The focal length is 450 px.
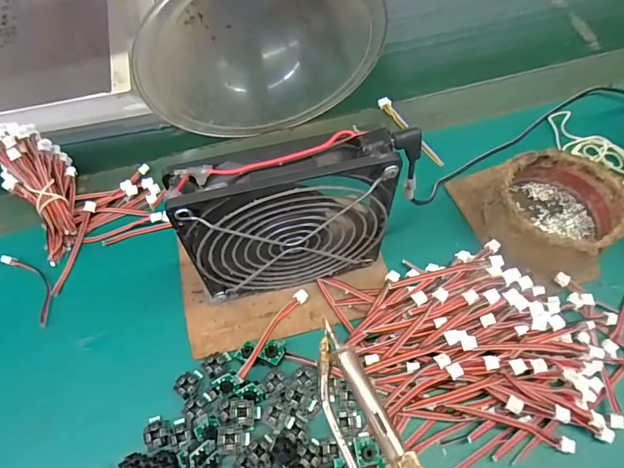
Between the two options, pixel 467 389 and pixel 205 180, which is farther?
pixel 467 389

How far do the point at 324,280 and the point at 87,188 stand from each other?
0.215m

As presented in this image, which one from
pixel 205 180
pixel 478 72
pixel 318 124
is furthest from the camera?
pixel 478 72

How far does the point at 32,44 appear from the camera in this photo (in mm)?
475

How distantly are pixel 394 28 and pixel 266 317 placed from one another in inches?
13.41

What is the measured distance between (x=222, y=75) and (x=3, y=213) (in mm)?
212

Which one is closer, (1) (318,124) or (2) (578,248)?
(2) (578,248)

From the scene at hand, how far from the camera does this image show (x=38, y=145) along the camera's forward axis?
0.339 m

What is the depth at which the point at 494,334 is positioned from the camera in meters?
0.279

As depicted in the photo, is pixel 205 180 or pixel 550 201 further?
pixel 550 201

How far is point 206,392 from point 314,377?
0.225 ft

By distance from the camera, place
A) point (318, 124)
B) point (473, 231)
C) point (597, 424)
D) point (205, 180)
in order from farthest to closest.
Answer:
point (318, 124) > point (473, 231) > point (597, 424) > point (205, 180)

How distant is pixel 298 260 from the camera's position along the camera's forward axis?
282 millimetres

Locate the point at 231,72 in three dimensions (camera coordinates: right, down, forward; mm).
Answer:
(-63, -126, 346)

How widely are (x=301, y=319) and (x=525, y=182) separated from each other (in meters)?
0.207

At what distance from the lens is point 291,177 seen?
21.8 cm

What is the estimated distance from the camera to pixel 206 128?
0.366m

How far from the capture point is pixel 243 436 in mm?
261

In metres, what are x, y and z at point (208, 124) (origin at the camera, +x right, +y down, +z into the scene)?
(-0.085, -0.090, 0.364)

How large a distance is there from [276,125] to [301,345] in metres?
0.197

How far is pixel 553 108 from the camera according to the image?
0.396 meters

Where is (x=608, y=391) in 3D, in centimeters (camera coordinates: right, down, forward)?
(18.0, 9.6, 27.8)

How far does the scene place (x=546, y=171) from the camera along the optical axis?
346 millimetres
